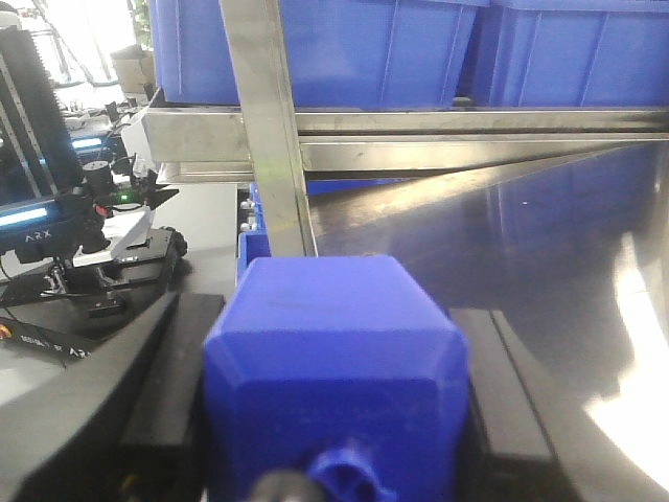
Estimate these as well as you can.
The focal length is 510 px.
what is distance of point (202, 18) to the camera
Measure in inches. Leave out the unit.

25.2

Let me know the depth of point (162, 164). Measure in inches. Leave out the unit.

27.8

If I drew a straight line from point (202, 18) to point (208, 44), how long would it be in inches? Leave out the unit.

1.2

